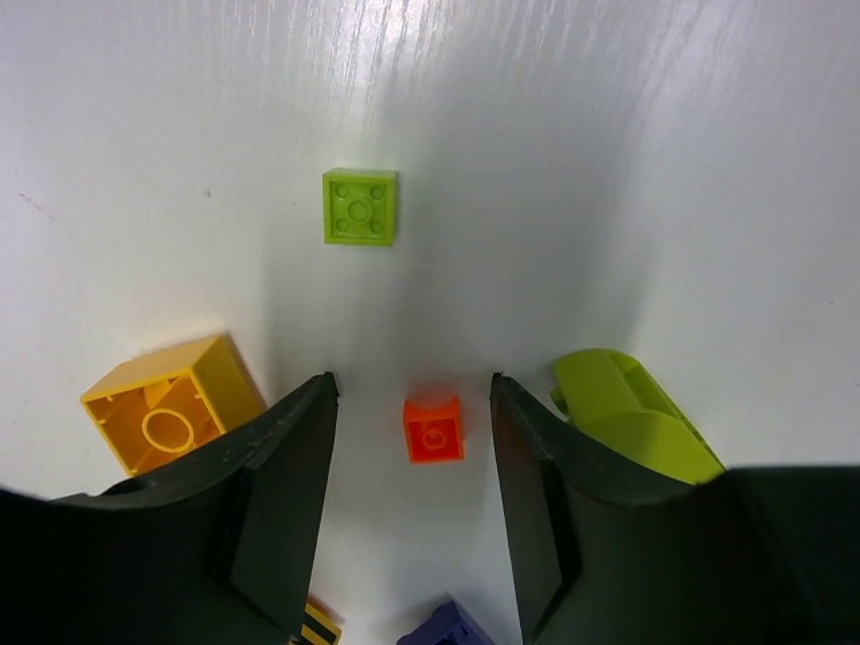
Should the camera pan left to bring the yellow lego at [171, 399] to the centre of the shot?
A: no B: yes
B
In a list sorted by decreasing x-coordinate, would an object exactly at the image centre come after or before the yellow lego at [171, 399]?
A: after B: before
B
